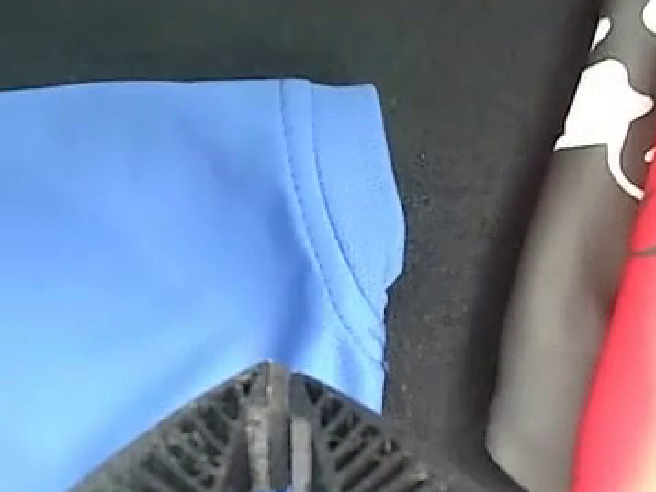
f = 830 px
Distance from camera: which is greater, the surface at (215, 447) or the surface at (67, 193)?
The surface at (67, 193).
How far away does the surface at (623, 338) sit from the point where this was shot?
196 mm.
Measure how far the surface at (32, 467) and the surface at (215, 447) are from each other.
126 mm.
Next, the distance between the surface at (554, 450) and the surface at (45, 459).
130 mm.
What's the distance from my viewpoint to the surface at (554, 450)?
209 mm.
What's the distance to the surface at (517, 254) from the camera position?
228 mm.
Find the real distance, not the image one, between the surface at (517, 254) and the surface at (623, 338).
41 mm.
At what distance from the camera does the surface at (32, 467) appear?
215 mm.
